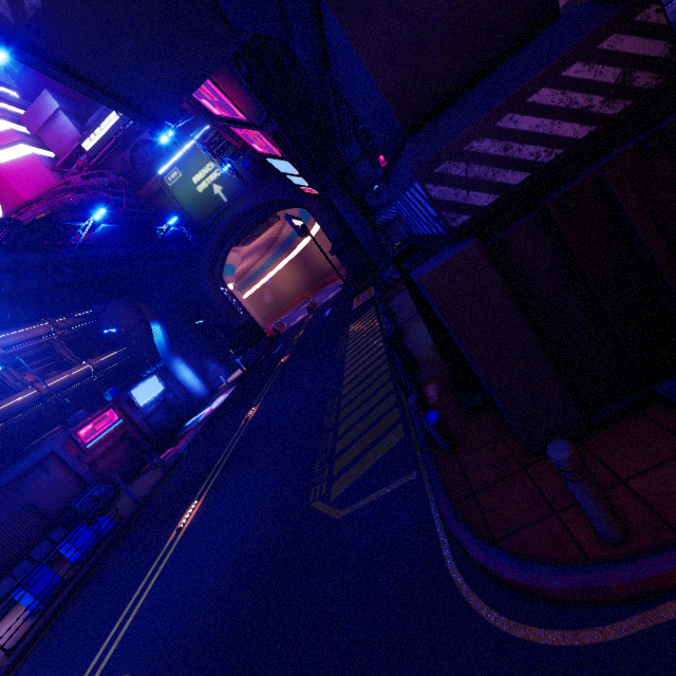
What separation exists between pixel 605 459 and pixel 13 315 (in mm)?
23172

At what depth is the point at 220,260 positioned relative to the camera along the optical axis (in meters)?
36.9

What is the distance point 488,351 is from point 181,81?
6.80 m

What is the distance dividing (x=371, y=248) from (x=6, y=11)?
87.2 ft

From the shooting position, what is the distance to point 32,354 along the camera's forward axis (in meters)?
27.3

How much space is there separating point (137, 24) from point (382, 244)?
83.6 ft

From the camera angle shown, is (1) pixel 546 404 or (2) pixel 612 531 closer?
(2) pixel 612 531

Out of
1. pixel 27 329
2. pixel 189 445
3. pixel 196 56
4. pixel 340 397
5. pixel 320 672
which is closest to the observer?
pixel 320 672

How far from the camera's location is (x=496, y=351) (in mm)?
3809

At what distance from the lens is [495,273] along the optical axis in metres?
3.56

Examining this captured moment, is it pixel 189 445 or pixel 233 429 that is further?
pixel 189 445

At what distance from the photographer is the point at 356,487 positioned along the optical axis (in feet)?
20.6

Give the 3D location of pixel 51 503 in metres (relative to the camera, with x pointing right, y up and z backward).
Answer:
(-14.81, -8.54, -17.45)

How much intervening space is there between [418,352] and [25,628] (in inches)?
580

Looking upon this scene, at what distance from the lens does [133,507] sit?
14625mm

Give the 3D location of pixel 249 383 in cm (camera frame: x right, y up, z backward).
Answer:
(-624, -325, -2392)

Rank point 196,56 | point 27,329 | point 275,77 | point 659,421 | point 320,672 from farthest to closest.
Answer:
point 27,329, point 275,77, point 196,56, point 320,672, point 659,421

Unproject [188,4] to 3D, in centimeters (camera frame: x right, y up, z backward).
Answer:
(-211, 470, -477)

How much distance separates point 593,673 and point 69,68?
8.39m

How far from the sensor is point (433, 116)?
400 cm

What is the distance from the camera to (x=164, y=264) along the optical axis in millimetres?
28719

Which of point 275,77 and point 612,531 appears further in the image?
point 275,77

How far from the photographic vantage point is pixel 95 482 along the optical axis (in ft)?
64.1
